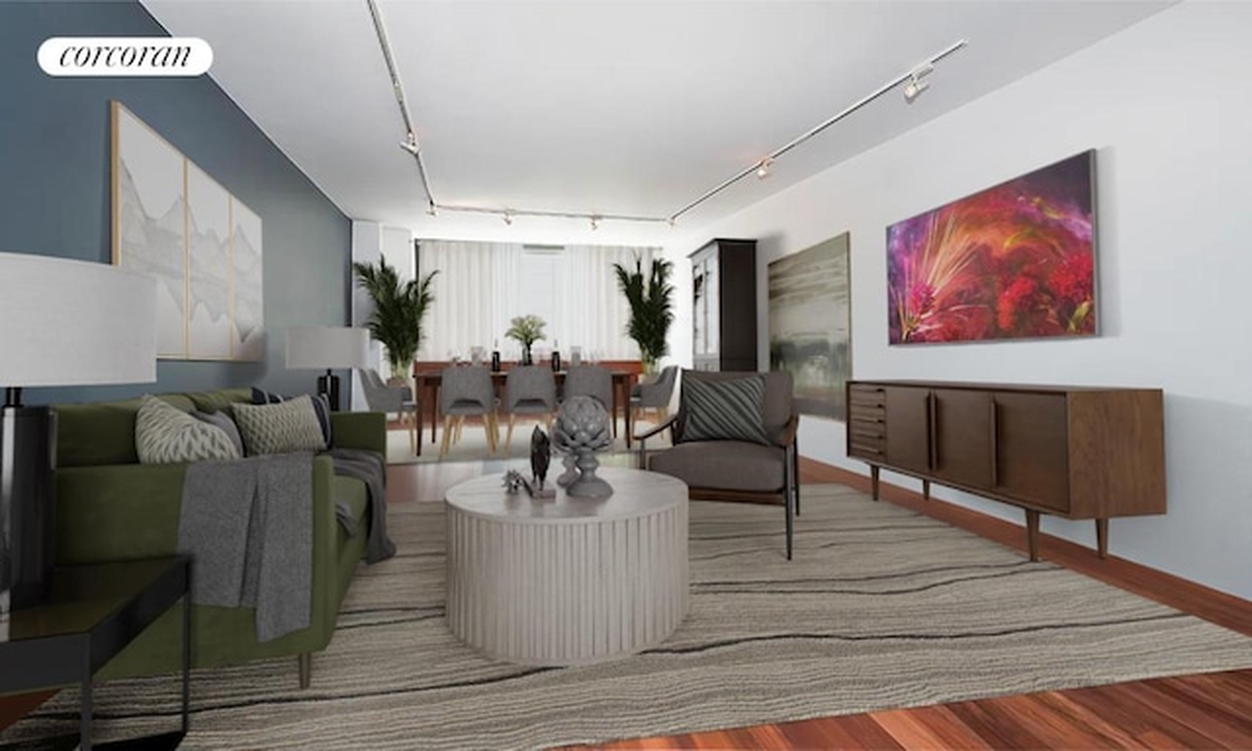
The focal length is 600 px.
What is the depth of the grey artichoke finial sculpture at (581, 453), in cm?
225.4
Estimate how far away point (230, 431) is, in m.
2.48
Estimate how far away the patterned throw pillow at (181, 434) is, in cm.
187.6
